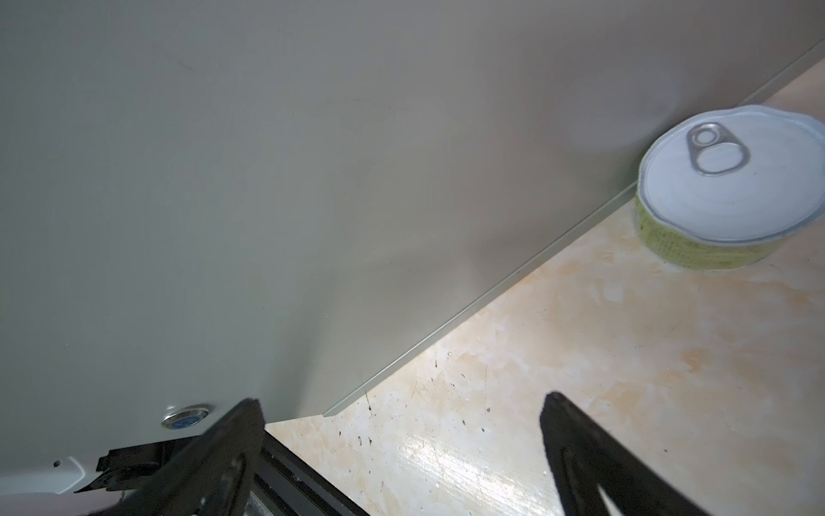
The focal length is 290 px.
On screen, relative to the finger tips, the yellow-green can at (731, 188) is higher.
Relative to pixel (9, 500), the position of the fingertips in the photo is higher.
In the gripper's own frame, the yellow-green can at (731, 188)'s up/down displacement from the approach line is 4.4 cm up.
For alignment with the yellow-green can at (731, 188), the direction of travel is right.
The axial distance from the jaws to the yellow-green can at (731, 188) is 8.5 cm.
